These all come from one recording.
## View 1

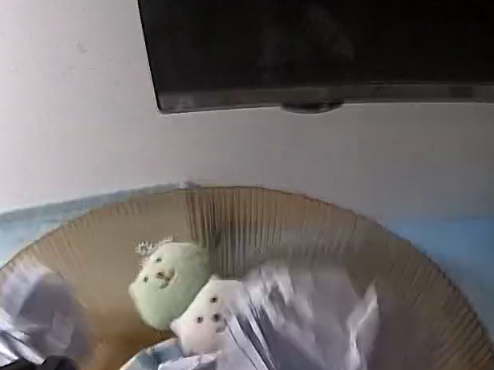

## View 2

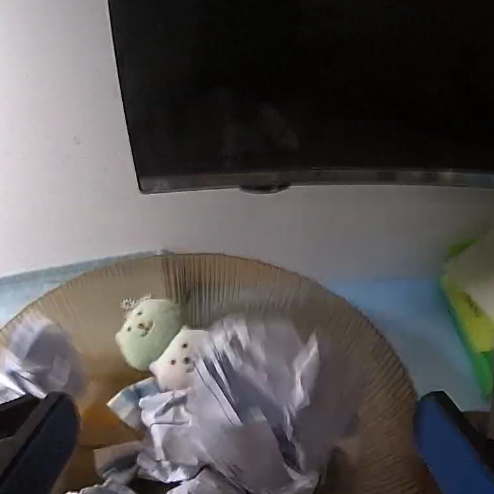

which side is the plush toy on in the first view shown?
left
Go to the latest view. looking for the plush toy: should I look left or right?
left
